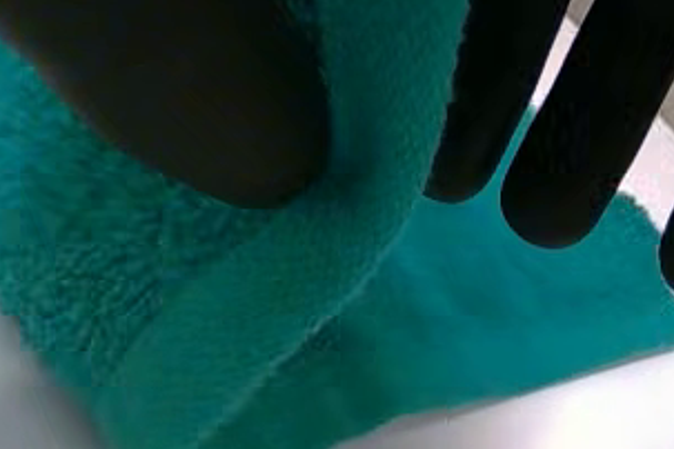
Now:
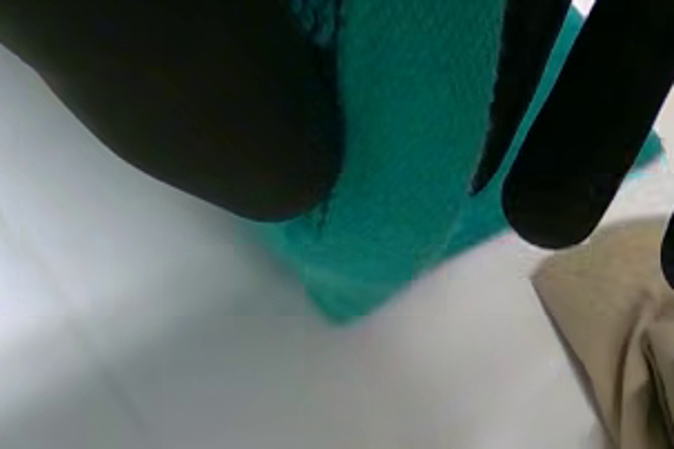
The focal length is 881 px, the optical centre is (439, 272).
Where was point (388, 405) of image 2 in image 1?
out of view
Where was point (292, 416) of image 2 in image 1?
out of view
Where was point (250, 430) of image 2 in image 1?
out of view
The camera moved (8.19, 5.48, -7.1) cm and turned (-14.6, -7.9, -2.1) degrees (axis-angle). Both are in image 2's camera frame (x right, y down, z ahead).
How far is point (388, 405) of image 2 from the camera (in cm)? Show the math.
Match in image 1: out of view, so can't triangulate
Depth by eye: about 24.7 cm
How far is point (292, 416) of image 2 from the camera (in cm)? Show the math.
Match in image 1: out of view, so can't triangulate
Depth by eye: about 22.9 cm
